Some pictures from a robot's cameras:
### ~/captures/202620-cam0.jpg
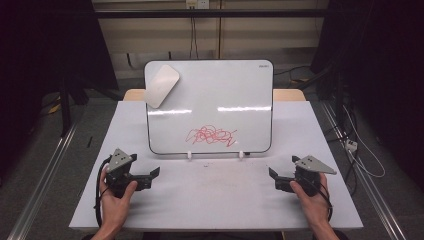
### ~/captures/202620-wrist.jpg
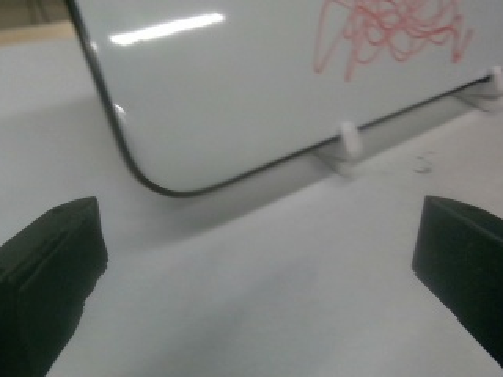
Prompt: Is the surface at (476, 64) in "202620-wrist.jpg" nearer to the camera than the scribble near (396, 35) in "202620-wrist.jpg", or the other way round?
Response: The scribble near (396, 35) in "202620-wrist.jpg"

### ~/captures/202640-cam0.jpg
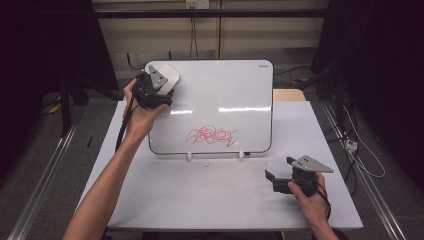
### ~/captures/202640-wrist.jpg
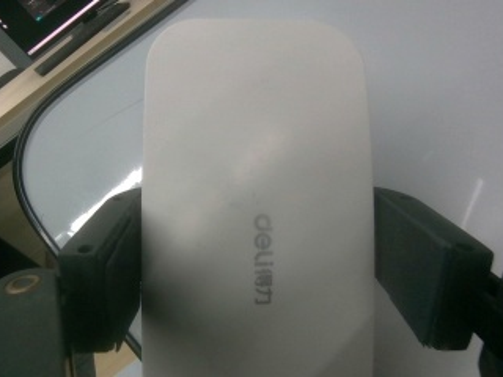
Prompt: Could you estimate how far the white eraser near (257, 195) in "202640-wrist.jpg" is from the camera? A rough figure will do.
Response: Roughly 9 cm

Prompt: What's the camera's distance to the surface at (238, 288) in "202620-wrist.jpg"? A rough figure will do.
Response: Roughly 17 cm

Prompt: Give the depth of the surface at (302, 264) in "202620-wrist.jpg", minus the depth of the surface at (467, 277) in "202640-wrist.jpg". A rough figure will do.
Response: 11 cm

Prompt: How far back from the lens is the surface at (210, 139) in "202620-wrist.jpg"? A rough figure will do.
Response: Roughly 17 cm

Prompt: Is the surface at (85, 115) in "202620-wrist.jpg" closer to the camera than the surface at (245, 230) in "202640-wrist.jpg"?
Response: No

